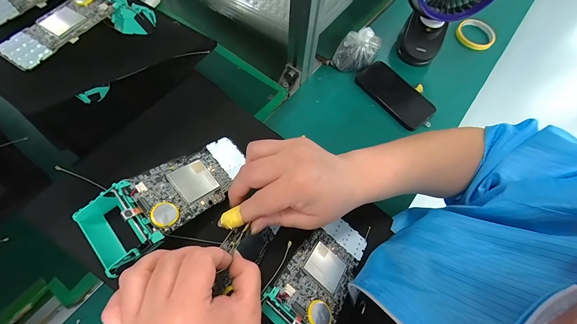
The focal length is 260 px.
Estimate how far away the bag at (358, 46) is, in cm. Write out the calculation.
Edges: (370, 27), (338, 70)
Actual size across the line of sight ≈ 11.1 cm
Size in the image = √((370 − 338)² + (70 − 27)²) = 54 px
Depth = focal length × actual size / size in the image = 260 × 11.1 / 54 = 53.4 cm
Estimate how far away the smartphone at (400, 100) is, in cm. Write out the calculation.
Edges: (365, 67), (425, 122)
Actual size across the line of sight ≈ 16.7 cm
Size in the image = √((425 − 365)² + (122 − 67)²) = 81 px
Depth = focal length × actual size / size in the image = 260 × 16.7 / 81 = 53.6 cm
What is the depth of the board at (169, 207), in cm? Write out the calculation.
Edges: (92, 249), (235, 144)
Actual size across the line of sight ≈ 20.1 cm
Size in the image = √((235 − 92)² + (249 − 144)²) = 177 px
Depth = focal length × actual size / size in the image = 260 × 20.1 / 177 = 29.5 cm
